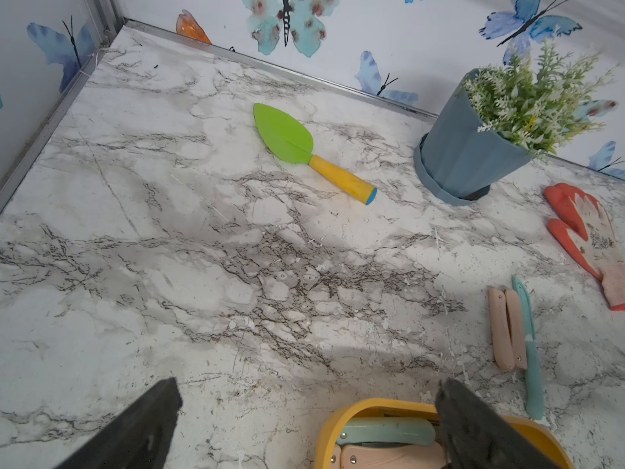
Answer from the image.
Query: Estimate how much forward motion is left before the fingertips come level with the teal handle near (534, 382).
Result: 15.5 centimeters
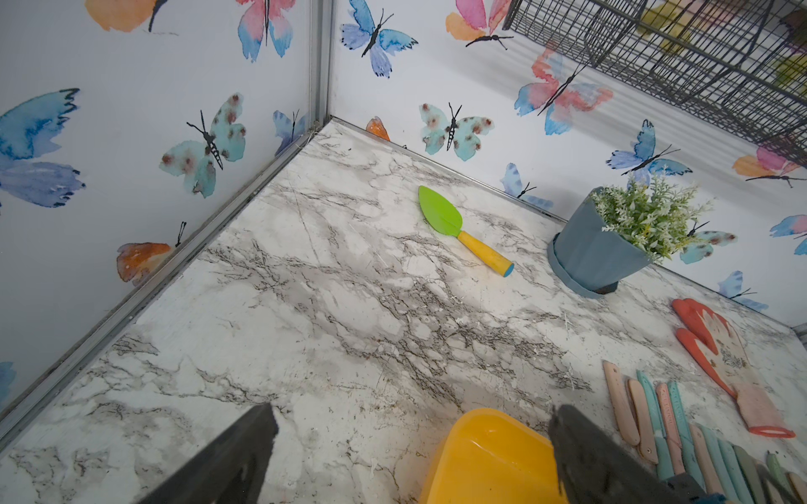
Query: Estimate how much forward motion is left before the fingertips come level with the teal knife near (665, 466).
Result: 13.5 centimeters
